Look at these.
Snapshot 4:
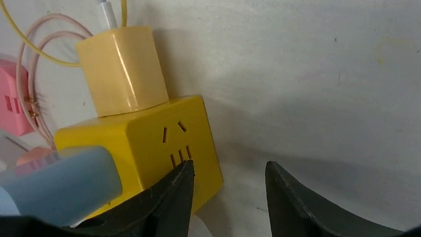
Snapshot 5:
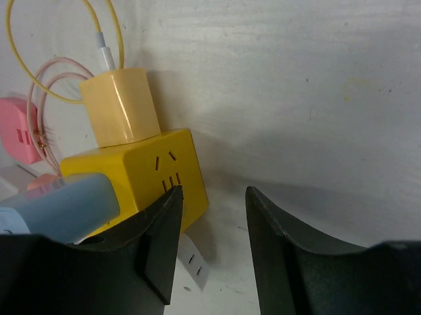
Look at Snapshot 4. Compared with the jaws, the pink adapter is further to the left in the image.
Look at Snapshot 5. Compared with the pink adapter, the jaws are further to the right in the image.
